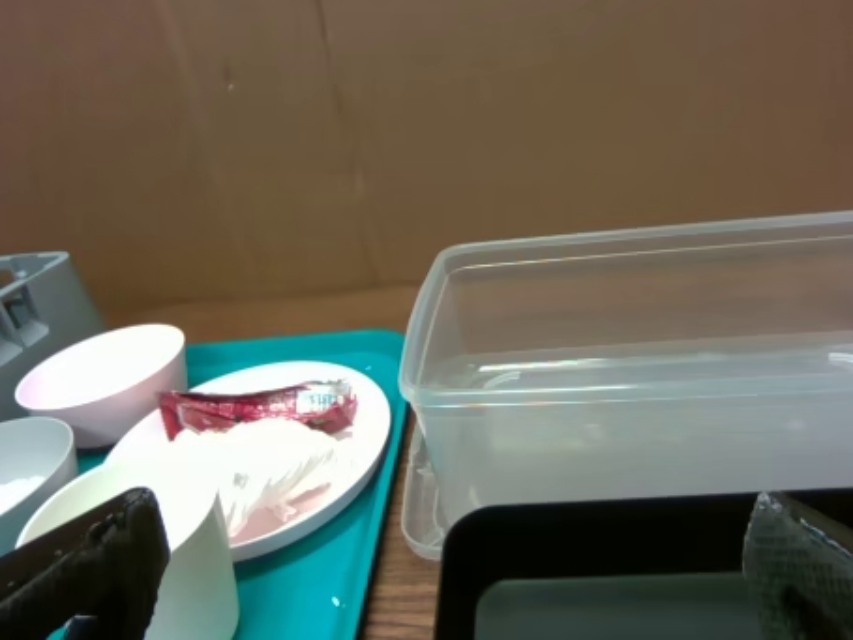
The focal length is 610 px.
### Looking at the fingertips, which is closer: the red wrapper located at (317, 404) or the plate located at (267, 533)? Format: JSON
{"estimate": "plate"}

